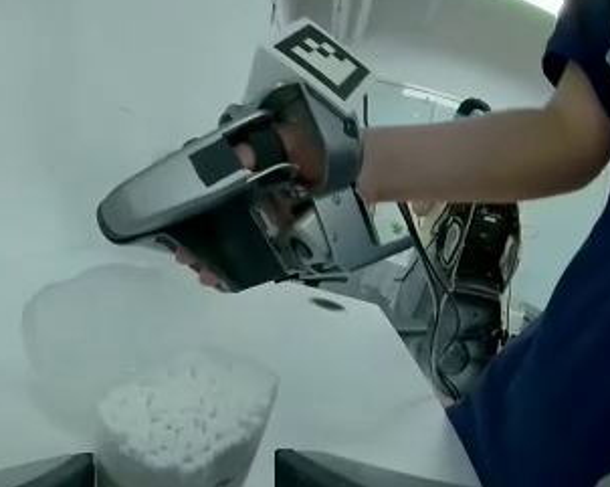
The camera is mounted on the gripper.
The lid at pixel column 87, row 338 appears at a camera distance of 21.0cm.
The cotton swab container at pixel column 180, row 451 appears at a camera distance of 5.8cm.
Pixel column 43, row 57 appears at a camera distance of 35.0cm.
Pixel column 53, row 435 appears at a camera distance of 10.3cm.
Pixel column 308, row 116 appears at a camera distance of 17.8cm.
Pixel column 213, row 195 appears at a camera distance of 15.2cm.
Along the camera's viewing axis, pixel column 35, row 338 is 17.8cm out.
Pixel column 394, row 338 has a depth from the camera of 46.9cm.
